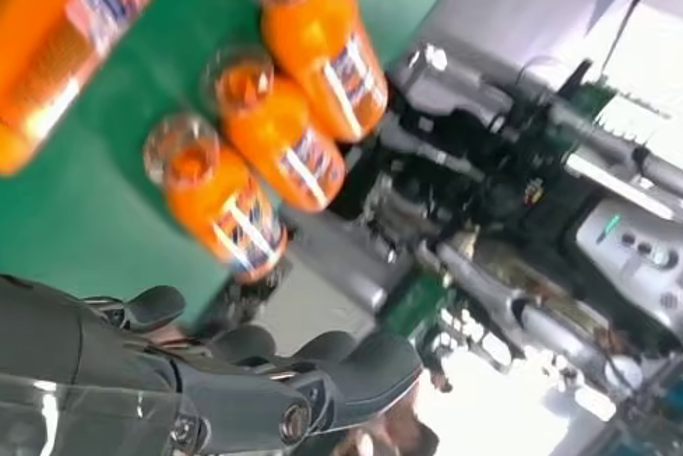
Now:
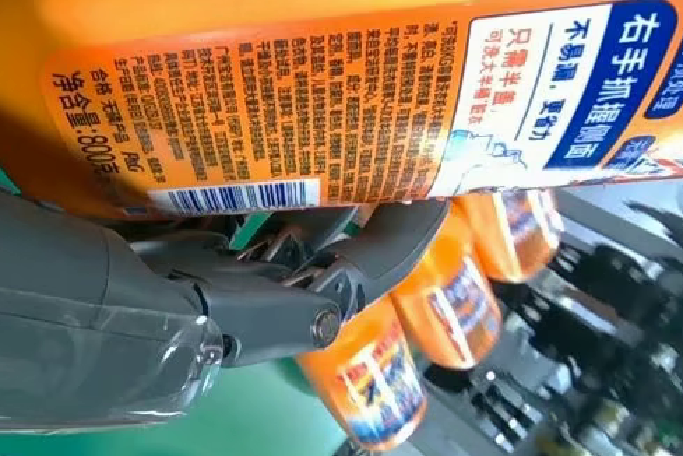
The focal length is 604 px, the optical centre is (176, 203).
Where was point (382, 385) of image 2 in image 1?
[246, 226]
